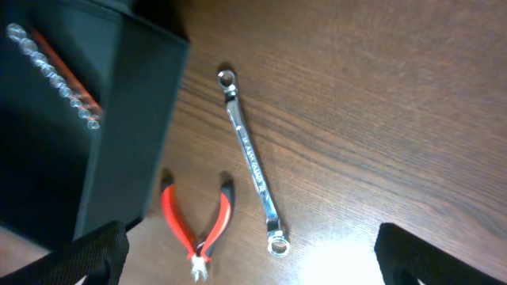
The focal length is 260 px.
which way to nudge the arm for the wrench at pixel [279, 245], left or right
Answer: right
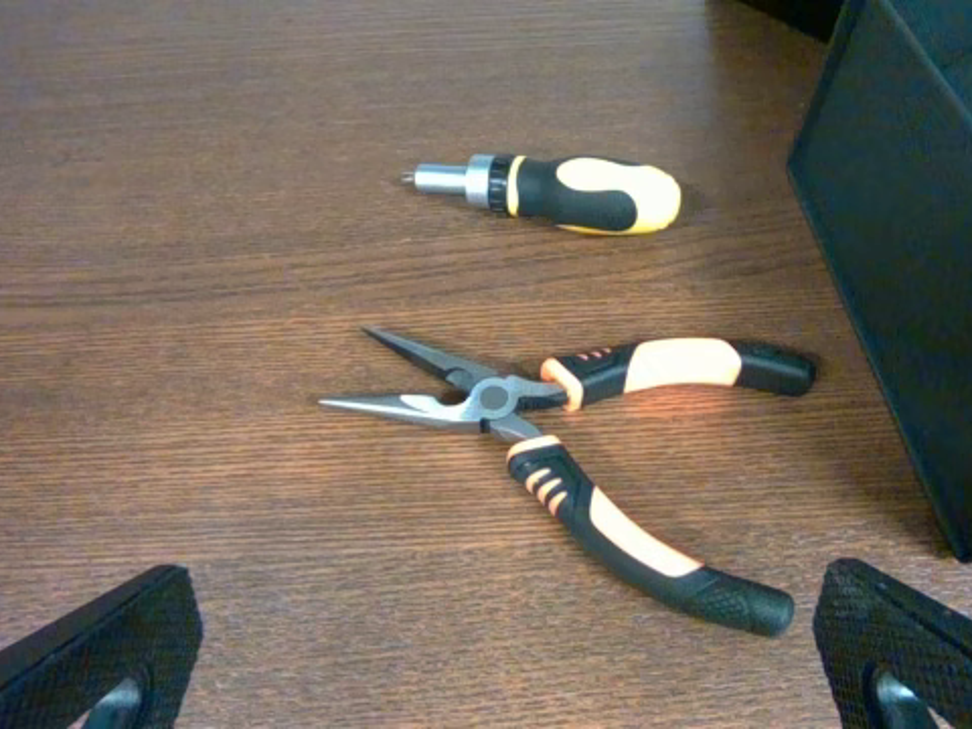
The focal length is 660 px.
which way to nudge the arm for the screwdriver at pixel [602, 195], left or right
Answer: right
